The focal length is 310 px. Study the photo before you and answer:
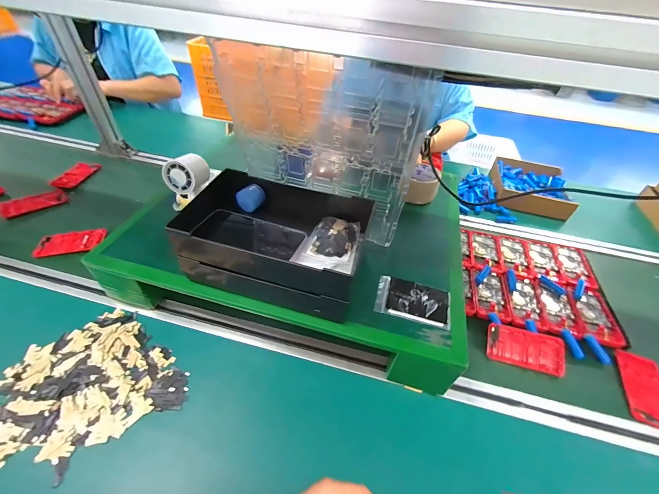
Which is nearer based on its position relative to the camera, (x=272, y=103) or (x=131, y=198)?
(x=272, y=103)

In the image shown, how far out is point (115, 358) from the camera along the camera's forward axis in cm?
49.0

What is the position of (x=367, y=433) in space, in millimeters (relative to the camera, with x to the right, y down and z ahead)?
(64, 314, 516)

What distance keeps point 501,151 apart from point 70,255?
2162 mm

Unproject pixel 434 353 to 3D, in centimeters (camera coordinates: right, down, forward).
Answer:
(14.0, 14.2, 40.9)

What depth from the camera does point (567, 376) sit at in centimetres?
51.2

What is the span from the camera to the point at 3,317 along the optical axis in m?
0.777

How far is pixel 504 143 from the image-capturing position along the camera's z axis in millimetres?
1917

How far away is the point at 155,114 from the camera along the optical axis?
1212 mm

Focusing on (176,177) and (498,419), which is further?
(176,177)

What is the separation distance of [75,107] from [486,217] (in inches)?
54.79

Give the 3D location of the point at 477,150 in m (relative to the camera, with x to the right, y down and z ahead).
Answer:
(0.970, -0.633, 2.006)

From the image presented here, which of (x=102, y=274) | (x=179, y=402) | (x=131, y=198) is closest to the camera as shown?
(x=179, y=402)

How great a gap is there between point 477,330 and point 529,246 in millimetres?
286

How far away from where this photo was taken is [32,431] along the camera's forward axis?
413mm

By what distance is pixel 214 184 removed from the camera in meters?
0.463

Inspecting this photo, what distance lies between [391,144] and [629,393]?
1.823ft

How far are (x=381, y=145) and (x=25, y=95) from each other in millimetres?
1368

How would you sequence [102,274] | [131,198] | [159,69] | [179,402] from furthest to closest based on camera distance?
[159,69], [131,198], [102,274], [179,402]

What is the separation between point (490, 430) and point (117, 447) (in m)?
0.539

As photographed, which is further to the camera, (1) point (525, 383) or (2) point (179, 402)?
(1) point (525, 383)

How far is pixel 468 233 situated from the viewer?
72.4 cm

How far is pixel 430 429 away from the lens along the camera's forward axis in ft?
1.662
